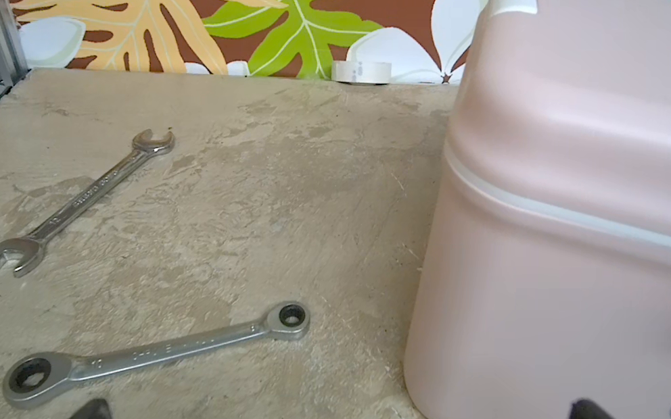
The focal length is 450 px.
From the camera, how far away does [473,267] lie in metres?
0.152

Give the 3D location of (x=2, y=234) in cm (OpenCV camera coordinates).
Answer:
(-20.3, 1.3, 28.1)

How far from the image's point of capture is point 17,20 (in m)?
0.455

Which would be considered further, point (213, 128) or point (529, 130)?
point (213, 128)

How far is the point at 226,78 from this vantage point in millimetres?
450

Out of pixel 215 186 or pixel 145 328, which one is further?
pixel 215 186

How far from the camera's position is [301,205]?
0.317 metres

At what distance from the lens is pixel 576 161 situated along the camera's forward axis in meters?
0.119

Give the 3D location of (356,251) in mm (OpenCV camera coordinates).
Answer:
(13, 23, 289)

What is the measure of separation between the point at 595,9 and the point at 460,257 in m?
0.109

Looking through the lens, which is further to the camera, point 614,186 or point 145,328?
point 145,328

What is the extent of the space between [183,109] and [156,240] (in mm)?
157

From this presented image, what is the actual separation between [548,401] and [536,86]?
11.7 cm

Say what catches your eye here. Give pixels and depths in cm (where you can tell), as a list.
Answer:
- open-end wrench [79, 203]: 30.2 cm
- ring wrench [157, 355]

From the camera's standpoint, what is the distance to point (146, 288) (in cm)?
25.8

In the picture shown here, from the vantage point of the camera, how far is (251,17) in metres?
0.466

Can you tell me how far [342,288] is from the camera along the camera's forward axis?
0.267m

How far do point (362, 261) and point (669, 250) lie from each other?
0.178 meters
